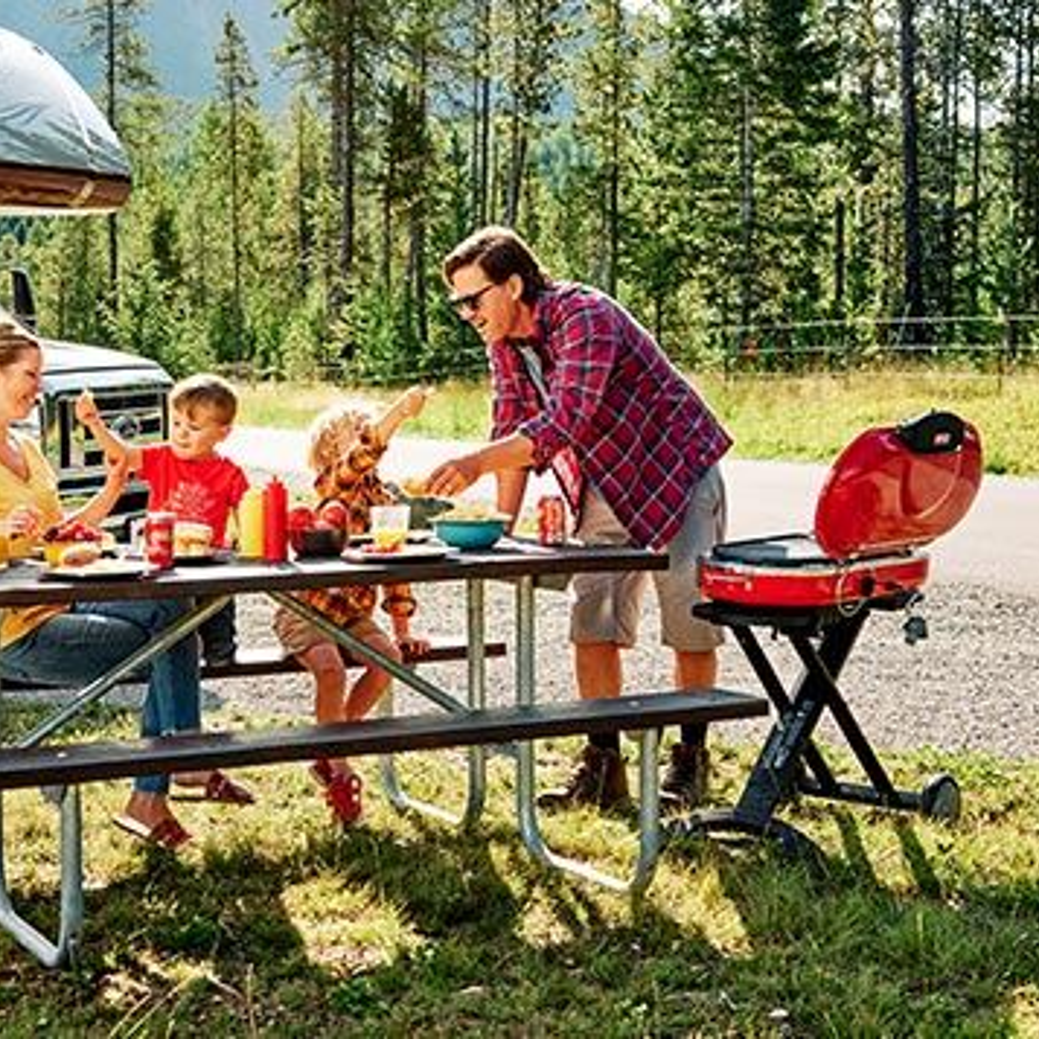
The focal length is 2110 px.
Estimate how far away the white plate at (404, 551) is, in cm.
571.9
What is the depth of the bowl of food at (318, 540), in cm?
576.2
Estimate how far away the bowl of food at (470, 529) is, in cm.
595.7
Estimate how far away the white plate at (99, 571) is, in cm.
527.7
